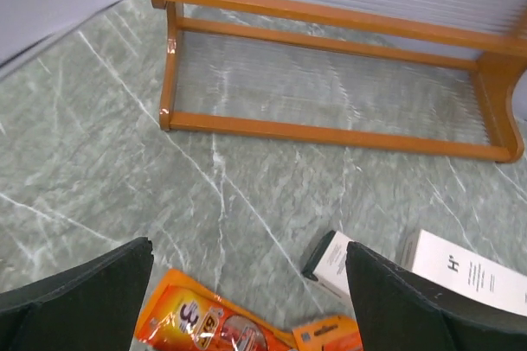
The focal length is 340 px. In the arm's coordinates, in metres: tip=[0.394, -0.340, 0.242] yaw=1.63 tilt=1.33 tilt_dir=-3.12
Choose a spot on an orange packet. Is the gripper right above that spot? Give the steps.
Orange packet: pixel (214, 336)
Where the gripper would land: (224, 313)
Offset right in the picture ≈ -0.008 m
Offset up in the picture ≈ -0.022 m
Picture right, in the arm's axes = (cos(yaw), sin(yaw)) = (cos(1.63), sin(1.63)) = (-0.059, 0.998)
Picture up, in the arm's axes = (-sin(yaw), cos(yaw)) = (-0.998, -0.059)
Move = offset right × picture right + offset up × picture up = -0.008 × (-0.059, 0.998) + (-0.022) × (-0.998, -0.059) = (0.022, -0.007) m
New position = tip + move = (0.394, -0.340) + (0.022, -0.007) = (0.416, -0.347) m
Length of the move = √(0.022² + (-0.007)²) = 0.023 m
Lined up (within 0.02 m)? 0.023 ≥ 0.02, so no
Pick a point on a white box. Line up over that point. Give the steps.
White box: pixel (437, 260)
Where the gripper would land: (224, 313)
Offset right in the picture ≈ 0.235 m
Offset up in the picture ≈ 0.062 m
Picture right, in the arm's axes = (cos(yaw), sin(yaw)) = (cos(1.63), sin(1.63)) = (-0.059, 0.998)
Picture up, in the arm's axes = (-sin(yaw), cos(yaw)) = (-0.998, -0.059)
Move = offset right × picture right + offset up × picture up = 0.235 × (-0.059, 0.998) + 0.062 × (-0.998, -0.059) = (-0.076, 0.231) m
New position = tip + move = (0.394, -0.340) + (-0.076, 0.231) = (0.318, -0.109) m
Length of the move = √((-0.076)² + 0.231²) = 0.243 m
Lined up to begin with (within 0.02 m)? 0.243 ≥ 0.02, so no
